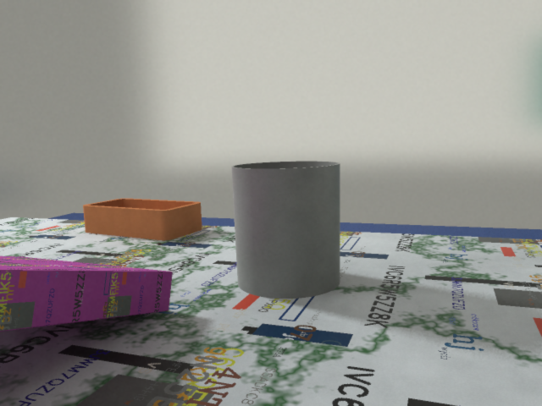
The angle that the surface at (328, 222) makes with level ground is 89 deg.
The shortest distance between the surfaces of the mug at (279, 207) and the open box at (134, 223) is 15.2 centimetres.
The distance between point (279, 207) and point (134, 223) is 30.3 centimetres.
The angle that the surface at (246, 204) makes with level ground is 89 deg.
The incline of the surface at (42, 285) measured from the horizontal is 90 deg.
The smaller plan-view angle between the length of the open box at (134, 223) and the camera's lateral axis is 28 deg.
